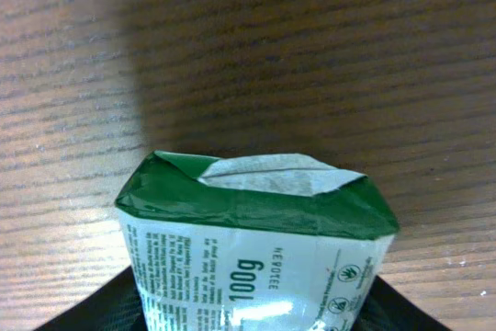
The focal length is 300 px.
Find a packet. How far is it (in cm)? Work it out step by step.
Location: (260, 231)
Endpoints: (125, 240), (391, 240)
Span in pixels = 391 − 125 = 266 px
True span ≈ 5.0 cm
Distance = focal length × true span ÷ span in pixels = 300 × 5.0 ÷ 266 = 5.6 cm
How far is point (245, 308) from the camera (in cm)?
6.2
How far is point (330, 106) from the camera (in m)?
0.070
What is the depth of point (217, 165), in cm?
6.6
